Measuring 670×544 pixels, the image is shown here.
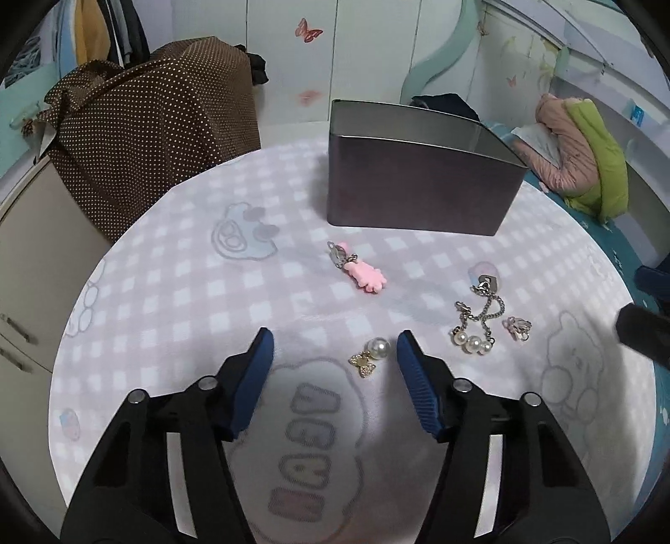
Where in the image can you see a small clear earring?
(518, 327)

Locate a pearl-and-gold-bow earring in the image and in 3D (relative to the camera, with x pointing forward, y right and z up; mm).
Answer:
(373, 356), at (123, 19, -44)

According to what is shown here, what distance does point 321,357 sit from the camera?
4.80 inches

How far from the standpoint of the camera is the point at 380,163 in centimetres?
14.2

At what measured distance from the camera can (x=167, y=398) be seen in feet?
0.21

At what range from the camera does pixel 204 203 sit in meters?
0.20

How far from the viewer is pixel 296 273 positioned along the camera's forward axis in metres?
0.15

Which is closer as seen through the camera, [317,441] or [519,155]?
[317,441]

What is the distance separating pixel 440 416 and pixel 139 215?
0.77 meters

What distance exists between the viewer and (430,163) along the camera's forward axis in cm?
14.0

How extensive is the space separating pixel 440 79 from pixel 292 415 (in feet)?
4.96

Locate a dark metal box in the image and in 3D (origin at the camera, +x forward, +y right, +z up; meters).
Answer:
(419, 185), at (0.152, 0.054, 0.054)

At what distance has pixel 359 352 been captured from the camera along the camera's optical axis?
0.12 metres

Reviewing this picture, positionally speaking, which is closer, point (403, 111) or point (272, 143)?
point (403, 111)

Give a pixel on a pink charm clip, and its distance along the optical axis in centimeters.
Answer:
(361, 273), 14.7 centimeters

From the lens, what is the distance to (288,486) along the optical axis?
0.08m

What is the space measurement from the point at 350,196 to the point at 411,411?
0.428 ft

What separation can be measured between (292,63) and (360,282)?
4.024 ft

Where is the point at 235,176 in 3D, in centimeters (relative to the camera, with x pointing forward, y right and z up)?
(22.3, -9.6, 8.9)

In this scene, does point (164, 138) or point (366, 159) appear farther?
point (164, 138)

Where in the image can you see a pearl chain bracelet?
[478, 323]

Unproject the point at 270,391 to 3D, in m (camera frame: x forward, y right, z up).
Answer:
(0.109, -0.031, -0.057)
